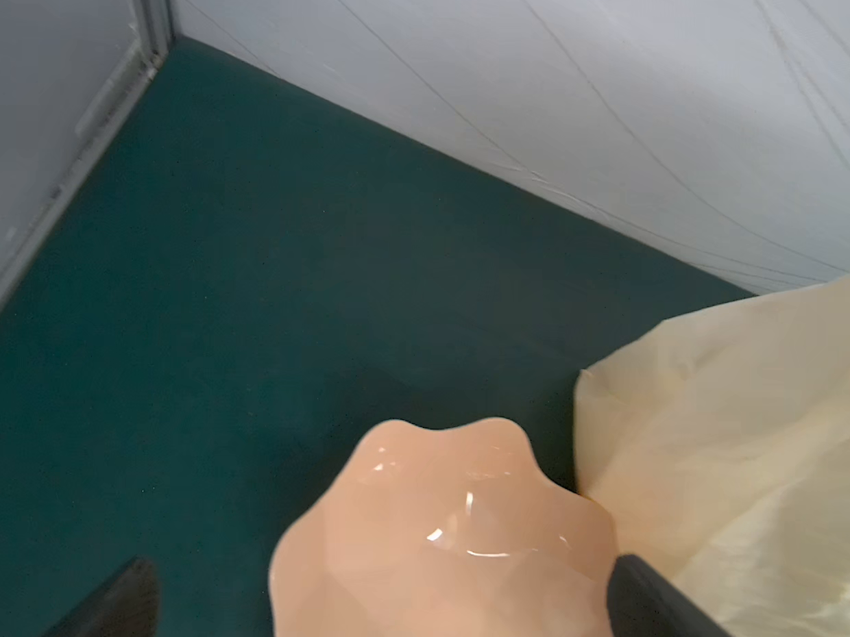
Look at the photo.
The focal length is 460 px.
**Question:** In image terms, is the wavy-edged peach-pink dish at <443, 606> left of the end effector? (Y/N)
**Answer:** N

**Question:** If I want the jaws centered on the wavy-edged peach-pink dish at <443, 606> vertically in the wrist view, how far up or down do I go in cm?
**Answer:** down: 23.2 cm

**Question:** How far in the gripper's pointing direction does the wavy-edged peach-pink dish at <443, 606> lie beyond the fingertips in cm?
**Answer:** 15.7 cm

